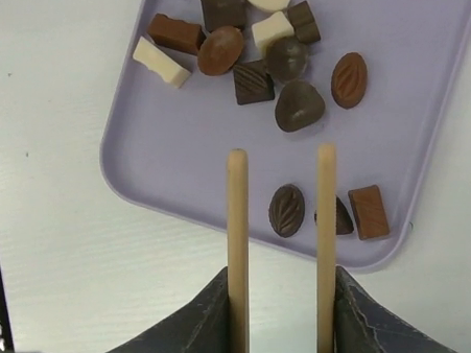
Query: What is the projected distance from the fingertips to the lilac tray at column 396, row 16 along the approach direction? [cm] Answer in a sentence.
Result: Along the gripper's pointing direction, the lilac tray at column 396, row 16 lies ahead of the fingertips by 22 cm.
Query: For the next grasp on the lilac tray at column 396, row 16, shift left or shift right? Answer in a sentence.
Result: In the photo, the lilac tray at column 396, row 16 is found to the right of the gripper.
